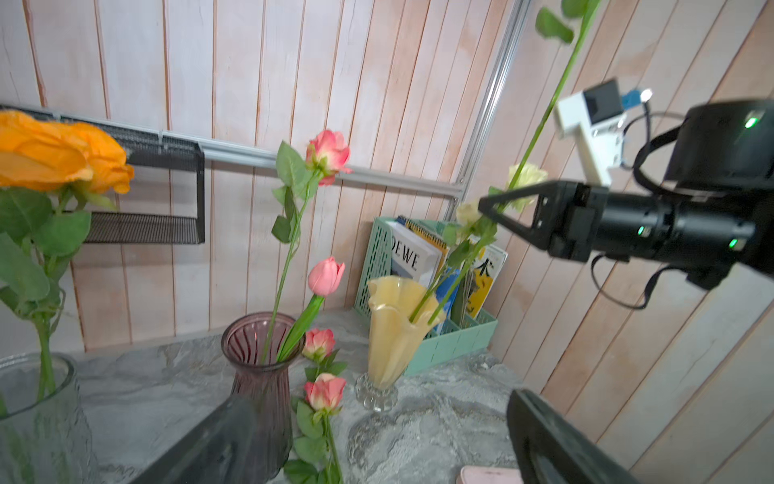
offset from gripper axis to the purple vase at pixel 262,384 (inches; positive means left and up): [5.5, -7.5]
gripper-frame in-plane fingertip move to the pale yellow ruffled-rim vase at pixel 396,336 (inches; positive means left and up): [-1.1, -9.4]
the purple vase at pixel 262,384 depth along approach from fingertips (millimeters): 155
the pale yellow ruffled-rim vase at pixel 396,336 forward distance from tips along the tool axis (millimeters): 277
